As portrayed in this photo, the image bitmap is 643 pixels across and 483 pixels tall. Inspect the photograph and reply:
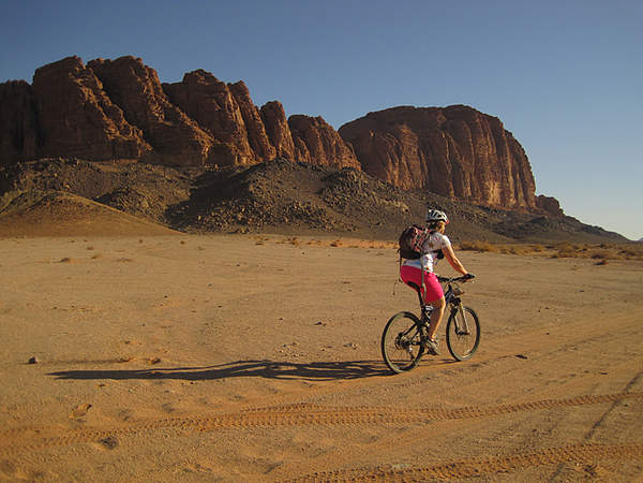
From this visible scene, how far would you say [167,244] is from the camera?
96.5ft

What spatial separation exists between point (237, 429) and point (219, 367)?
6.54ft

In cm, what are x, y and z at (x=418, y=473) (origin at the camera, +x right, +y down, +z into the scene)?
(75, 180, 331)

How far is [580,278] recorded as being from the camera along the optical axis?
17.3 m

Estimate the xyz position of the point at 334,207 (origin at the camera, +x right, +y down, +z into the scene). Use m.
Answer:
(2.07, -5.21, 65.81)

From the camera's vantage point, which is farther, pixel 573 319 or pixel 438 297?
pixel 573 319

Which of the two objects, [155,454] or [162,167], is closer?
[155,454]

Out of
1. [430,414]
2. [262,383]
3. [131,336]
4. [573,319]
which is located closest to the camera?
[430,414]

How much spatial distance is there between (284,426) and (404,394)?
1.57m

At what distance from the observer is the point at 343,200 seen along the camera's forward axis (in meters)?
67.9

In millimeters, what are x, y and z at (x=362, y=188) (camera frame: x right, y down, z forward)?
(7121, -9156, 73625)

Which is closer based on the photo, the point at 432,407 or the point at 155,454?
the point at 155,454

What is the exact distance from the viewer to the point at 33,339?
22.2 feet

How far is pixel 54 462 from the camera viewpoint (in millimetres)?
3477

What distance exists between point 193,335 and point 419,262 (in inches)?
168

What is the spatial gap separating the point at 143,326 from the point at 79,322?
1.19m

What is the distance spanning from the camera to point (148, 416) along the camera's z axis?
4.33 meters

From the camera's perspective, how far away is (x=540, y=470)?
335 centimetres

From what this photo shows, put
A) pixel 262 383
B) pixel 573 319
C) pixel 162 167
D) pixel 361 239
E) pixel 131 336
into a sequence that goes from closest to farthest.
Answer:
pixel 262 383 < pixel 131 336 < pixel 573 319 < pixel 361 239 < pixel 162 167

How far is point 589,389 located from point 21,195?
70.8 meters

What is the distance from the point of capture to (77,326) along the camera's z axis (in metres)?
7.67

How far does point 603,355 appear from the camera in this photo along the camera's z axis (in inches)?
259

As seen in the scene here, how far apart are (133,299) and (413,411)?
8030 millimetres
